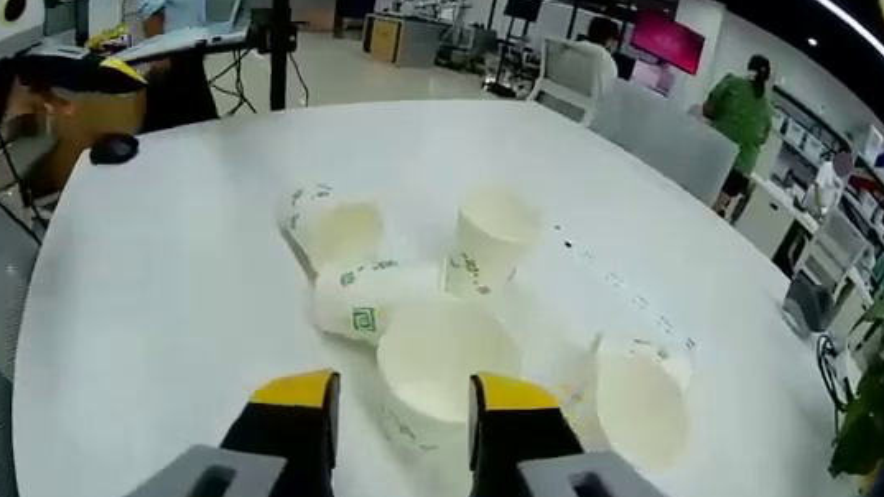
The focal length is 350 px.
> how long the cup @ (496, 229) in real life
Around 91 millimeters long.
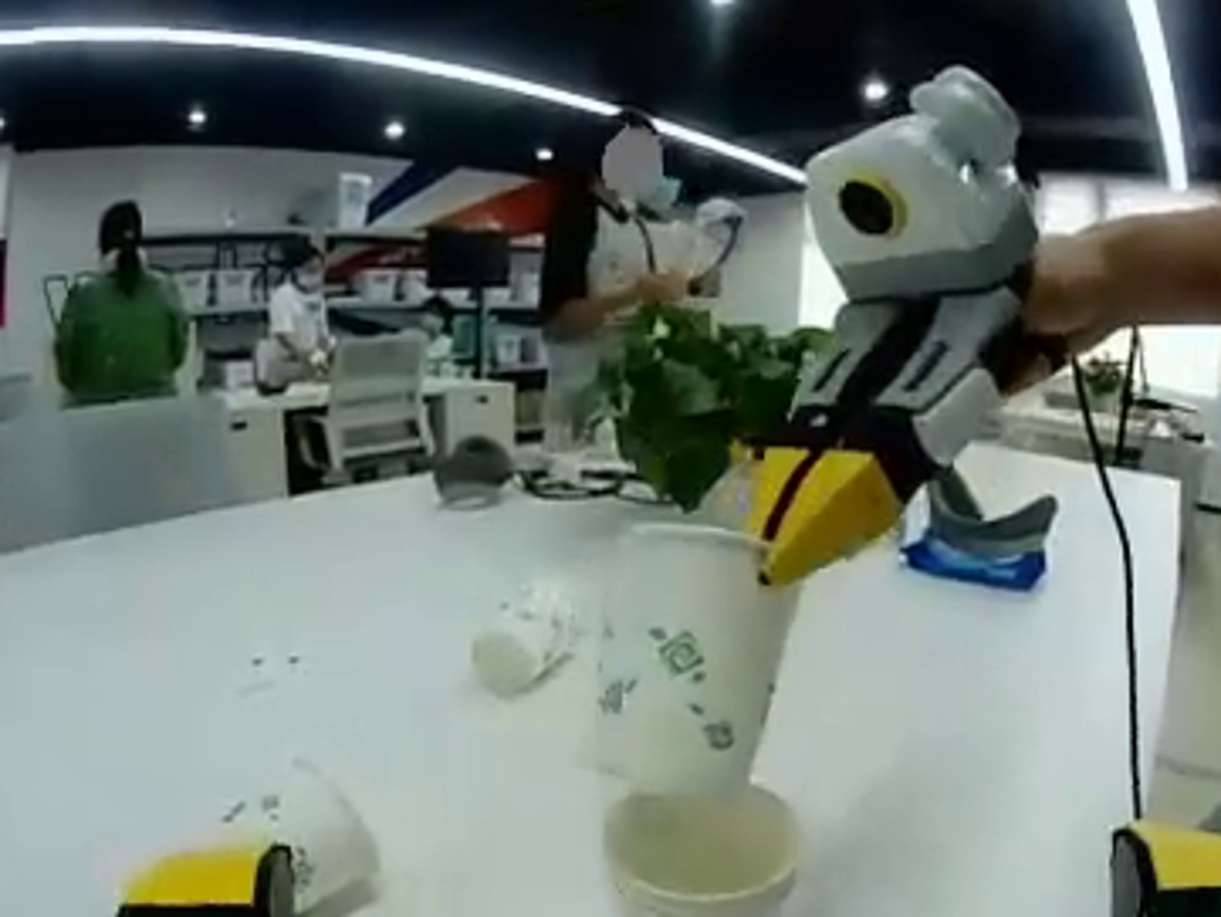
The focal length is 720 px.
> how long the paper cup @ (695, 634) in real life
Around 84 millimeters long.
